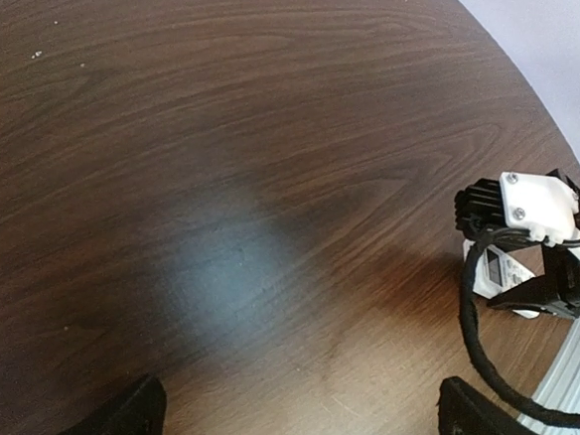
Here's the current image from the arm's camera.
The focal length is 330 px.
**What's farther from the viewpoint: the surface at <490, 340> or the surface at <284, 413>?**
the surface at <490, 340>

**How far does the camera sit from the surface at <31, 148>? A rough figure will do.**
20 cm

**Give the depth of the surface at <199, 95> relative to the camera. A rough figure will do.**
26 cm

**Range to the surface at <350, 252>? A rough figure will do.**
25 cm

